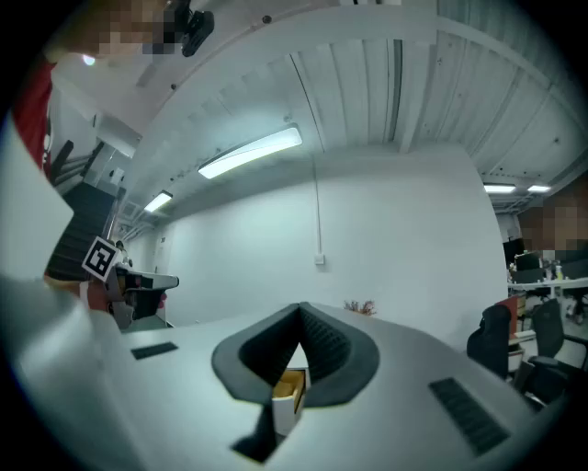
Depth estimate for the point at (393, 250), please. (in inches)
40.0 in.
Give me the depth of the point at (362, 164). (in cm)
133.0 cm.
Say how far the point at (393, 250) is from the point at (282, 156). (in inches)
65.2 in.
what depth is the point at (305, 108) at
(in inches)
41.0 in.
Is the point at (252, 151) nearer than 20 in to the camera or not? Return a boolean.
False
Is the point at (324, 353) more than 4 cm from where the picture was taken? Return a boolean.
True
